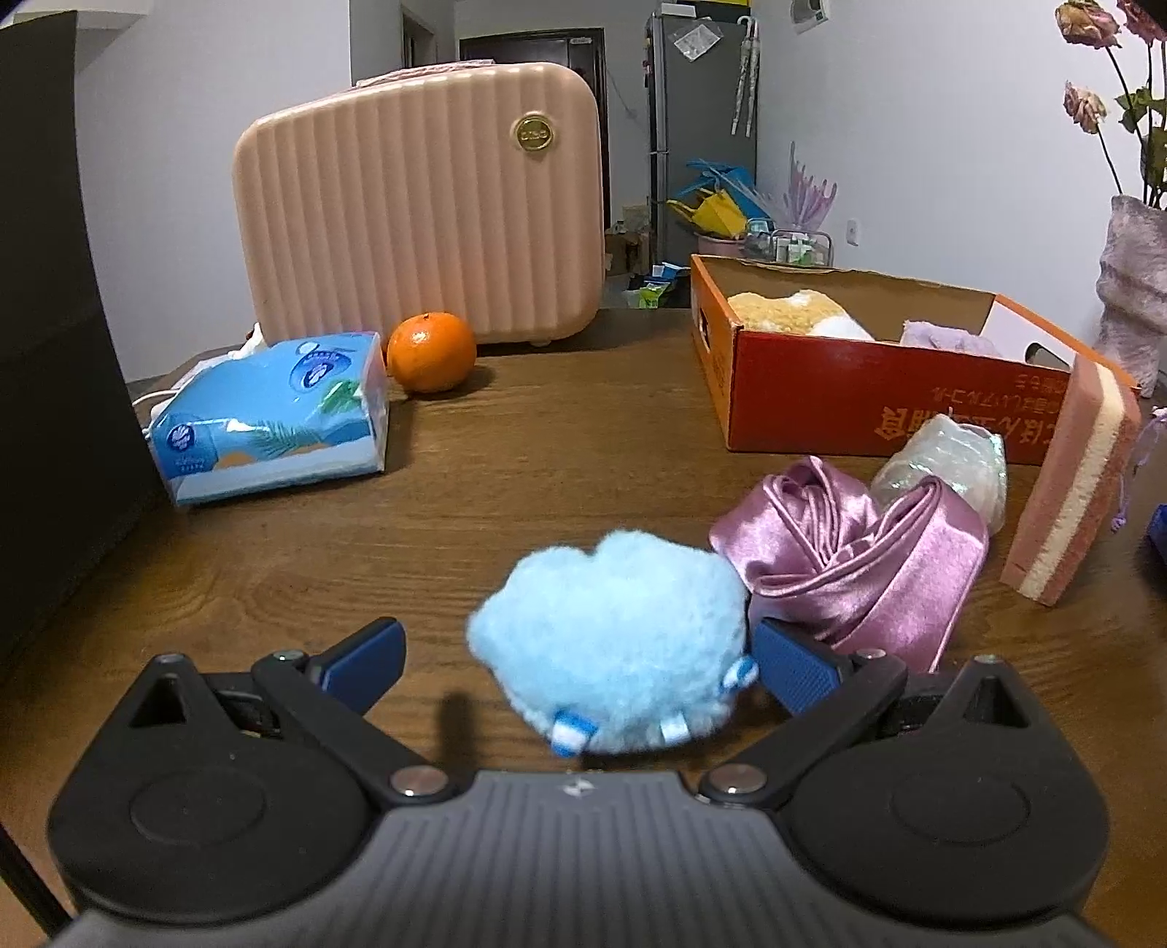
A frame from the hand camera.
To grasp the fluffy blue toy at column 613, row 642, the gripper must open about 8cm.
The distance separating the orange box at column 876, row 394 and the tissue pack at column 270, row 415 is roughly 32cm.
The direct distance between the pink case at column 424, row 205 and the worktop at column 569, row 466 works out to 24cm.
